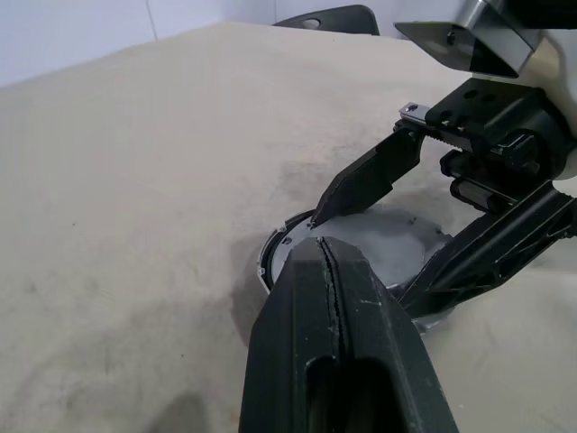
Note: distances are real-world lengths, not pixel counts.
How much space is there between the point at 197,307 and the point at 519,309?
0.166 m

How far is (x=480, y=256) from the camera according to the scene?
0.125 meters

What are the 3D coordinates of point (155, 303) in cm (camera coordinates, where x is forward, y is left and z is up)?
(19.8, 7.4, -4.8)

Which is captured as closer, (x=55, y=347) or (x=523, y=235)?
(x=523, y=235)

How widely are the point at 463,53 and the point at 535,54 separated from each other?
0.026 meters

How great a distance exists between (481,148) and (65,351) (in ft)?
0.706

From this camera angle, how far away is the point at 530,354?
6.21 inches

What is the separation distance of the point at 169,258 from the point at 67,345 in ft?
0.233

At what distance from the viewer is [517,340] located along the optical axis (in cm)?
16.3

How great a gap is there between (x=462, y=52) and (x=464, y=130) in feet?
0.099

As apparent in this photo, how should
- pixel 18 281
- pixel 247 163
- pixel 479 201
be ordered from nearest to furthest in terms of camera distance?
pixel 479 201, pixel 18 281, pixel 247 163

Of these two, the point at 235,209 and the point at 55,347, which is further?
the point at 235,209

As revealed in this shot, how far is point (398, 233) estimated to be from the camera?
0.609 ft

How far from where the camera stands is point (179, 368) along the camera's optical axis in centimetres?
16.7

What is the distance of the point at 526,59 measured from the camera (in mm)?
130

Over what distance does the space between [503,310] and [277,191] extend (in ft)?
0.544

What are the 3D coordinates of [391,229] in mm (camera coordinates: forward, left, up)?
(188, -54, -6)

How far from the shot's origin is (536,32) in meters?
0.125

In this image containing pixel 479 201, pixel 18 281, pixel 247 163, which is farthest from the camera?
pixel 247 163

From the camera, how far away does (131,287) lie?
0.208 meters

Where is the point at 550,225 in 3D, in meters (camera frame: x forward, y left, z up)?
(0.124, -0.092, -0.003)

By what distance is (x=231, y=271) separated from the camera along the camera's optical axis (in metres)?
0.213

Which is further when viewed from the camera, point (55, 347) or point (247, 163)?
point (247, 163)
